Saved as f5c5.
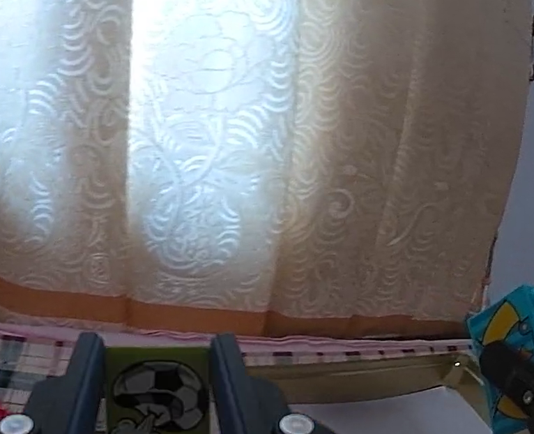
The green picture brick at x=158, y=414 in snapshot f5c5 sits 105 millimeters from the camera.
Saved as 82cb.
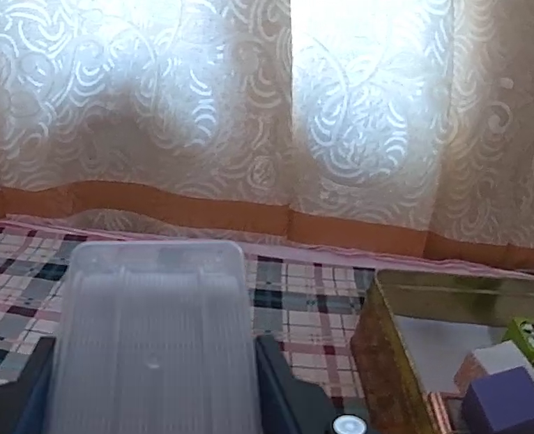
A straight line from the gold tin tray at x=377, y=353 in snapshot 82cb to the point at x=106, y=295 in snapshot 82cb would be 172 millimeters long.
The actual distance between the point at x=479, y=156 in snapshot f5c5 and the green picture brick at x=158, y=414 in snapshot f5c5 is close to 467 millimeters.
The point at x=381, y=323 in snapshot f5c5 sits 498 millimeters from the camera.
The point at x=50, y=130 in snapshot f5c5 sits 301 millimeters from the camera.
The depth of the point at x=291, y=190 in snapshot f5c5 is 405 millimeters.
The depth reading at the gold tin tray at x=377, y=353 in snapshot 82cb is 230 millimeters.
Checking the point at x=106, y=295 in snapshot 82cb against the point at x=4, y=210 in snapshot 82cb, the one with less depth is the point at x=106, y=295 in snapshot 82cb.
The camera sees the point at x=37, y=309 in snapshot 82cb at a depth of 254 millimeters.
